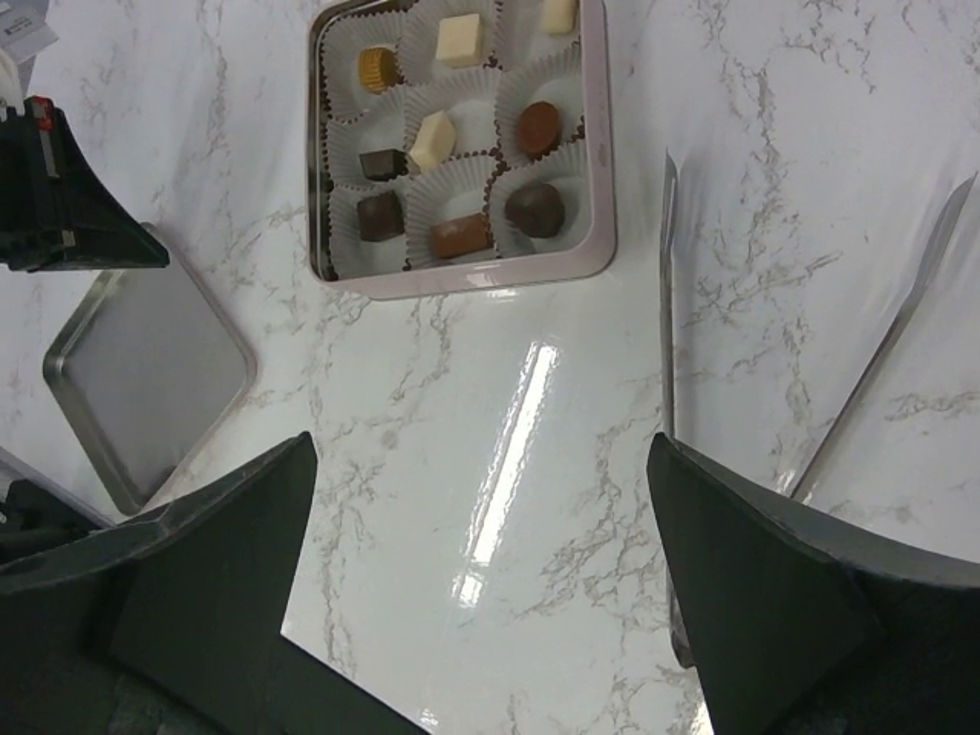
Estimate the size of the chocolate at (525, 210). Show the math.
True span ≈ 3.4 cm
Edge pixels: (504, 210), (564, 210)
Apparent span = 564 − 504 = 60 px
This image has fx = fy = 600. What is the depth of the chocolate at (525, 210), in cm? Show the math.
Depth = focal length × true span ÷ apparent span = 600 × 3.4 ÷ 60 = 34.0 cm
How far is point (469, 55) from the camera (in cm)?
37.1
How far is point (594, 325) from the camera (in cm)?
35.6
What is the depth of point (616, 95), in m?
0.357
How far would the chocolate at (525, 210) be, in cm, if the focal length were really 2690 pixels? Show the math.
Depth = focal length × true span ÷ apparent span = 2690 × 3.4 ÷ 60 = 152.4 cm
